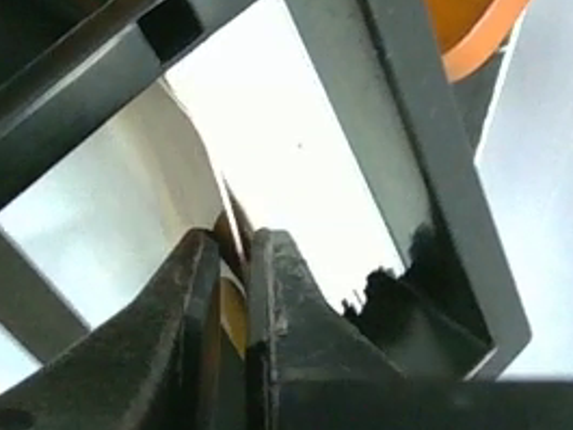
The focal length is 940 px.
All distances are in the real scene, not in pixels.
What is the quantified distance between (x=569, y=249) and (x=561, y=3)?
0.265 feet

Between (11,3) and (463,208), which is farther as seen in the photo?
(463,208)

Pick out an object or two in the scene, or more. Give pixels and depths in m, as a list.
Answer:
- black tray (16, 113): 0.101 m
- white credit card (299, 139): 0.162 m

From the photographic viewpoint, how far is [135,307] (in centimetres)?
10.9

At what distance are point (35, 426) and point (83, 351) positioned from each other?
0.018 metres

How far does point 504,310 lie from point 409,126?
0.059m

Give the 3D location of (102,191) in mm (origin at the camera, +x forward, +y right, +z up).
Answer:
(175, -34, 5)

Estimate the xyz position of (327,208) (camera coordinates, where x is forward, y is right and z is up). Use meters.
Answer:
(0.173, 0.008, 0.001)

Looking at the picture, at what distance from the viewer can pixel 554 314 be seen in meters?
0.318

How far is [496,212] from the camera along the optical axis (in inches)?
12.99

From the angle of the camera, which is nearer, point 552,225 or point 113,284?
point 113,284

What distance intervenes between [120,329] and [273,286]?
21 millimetres

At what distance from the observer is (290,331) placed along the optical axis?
9.9 centimetres

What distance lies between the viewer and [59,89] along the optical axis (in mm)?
103

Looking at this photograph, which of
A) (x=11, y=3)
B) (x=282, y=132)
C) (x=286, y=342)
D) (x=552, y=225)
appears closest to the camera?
(x=286, y=342)

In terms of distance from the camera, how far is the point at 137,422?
0.241 ft

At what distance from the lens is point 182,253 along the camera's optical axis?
13.1 centimetres

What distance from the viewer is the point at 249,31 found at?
0.148 metres
